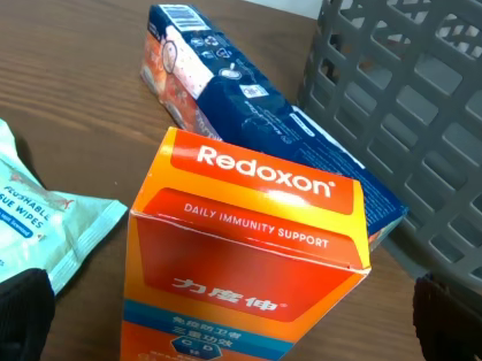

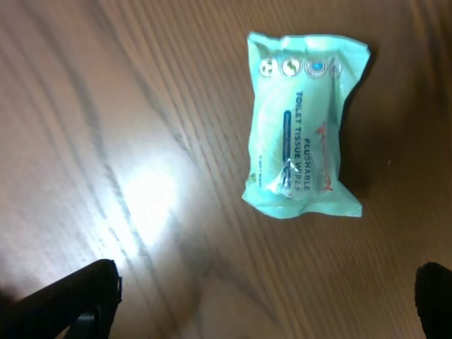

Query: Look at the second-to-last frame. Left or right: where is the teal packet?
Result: left
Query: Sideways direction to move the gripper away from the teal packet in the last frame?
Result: left
